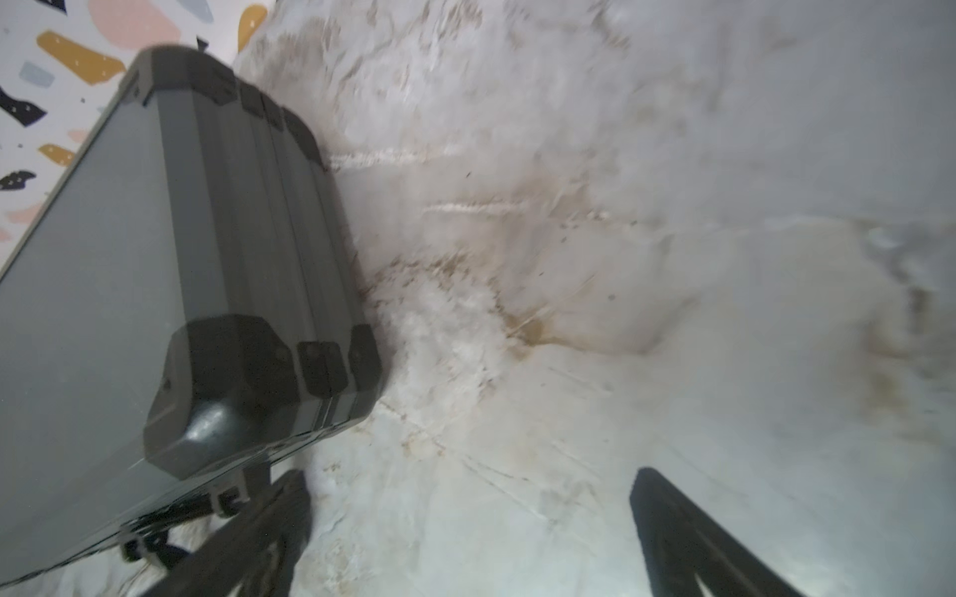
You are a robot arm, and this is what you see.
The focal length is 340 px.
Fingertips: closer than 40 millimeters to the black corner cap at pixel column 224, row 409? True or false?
false
